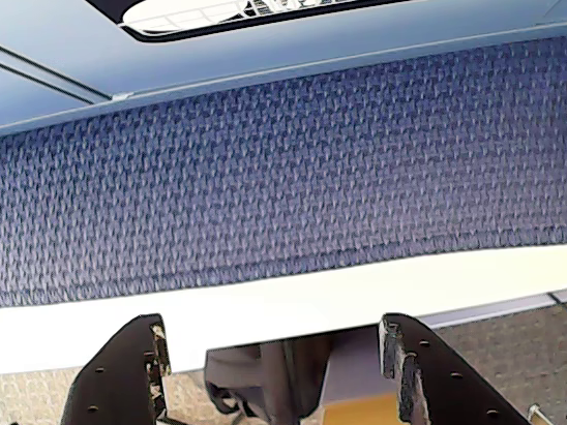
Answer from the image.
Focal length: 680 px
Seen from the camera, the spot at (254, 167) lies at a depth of 28.2 centimetres.
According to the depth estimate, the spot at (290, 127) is 28.0 centimetres from the camera.
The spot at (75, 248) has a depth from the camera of 29.4 centimetres.
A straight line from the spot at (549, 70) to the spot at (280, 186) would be 12.1 centimetres long.
